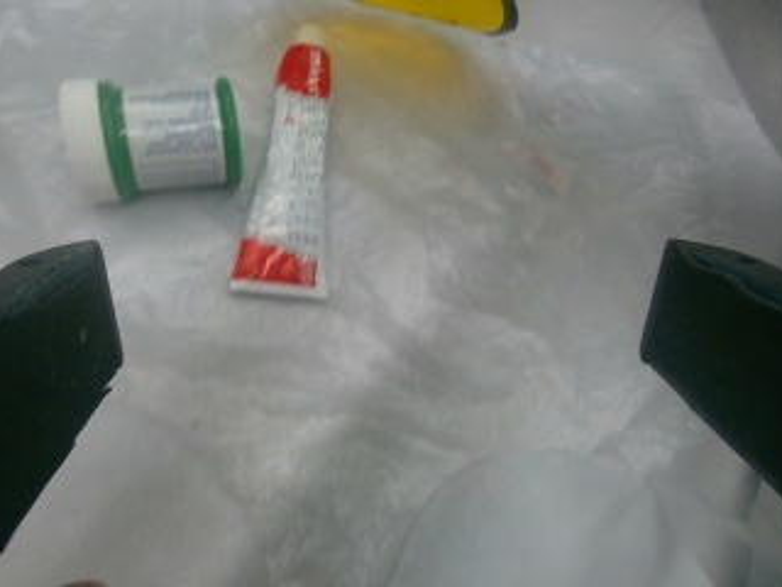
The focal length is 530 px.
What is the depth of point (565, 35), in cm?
29.4
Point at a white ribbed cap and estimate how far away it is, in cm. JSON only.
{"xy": [79, 91], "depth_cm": 17.3}
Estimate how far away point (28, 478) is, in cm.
6.2
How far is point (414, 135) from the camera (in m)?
0.234
